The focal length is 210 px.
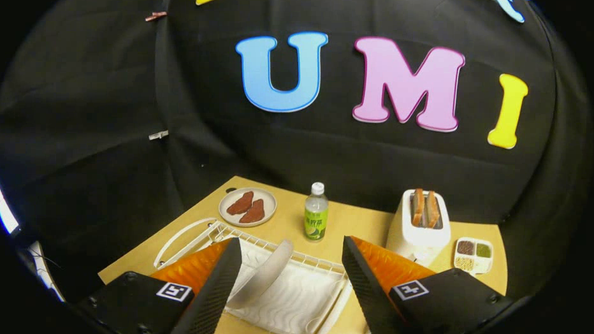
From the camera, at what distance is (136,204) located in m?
0.779

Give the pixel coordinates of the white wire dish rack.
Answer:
(297, 301)

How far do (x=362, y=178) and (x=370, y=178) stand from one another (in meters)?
0.030

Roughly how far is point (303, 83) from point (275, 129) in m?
0.216

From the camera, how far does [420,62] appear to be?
460 millimetres

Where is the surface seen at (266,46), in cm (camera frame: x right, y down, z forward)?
(-10.6, -46.9, 59.3)

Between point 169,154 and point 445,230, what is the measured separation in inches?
45.36

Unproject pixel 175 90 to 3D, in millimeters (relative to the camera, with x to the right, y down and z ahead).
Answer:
(-585, -412, 818)

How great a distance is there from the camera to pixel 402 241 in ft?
1.229

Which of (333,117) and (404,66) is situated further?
(333,117)

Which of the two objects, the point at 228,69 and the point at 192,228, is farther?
the point at 228,69

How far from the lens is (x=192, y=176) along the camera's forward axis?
1032 millimetres

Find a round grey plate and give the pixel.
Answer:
[263, 274]

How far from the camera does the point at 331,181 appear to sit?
77.3 centimetres

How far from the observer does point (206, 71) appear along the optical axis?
0.728 m

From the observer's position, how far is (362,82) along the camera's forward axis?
55.7 cm

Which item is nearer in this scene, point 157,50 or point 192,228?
point 192,228

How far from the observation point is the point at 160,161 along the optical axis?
2.902 ft

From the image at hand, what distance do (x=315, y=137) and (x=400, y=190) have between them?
1.242ft
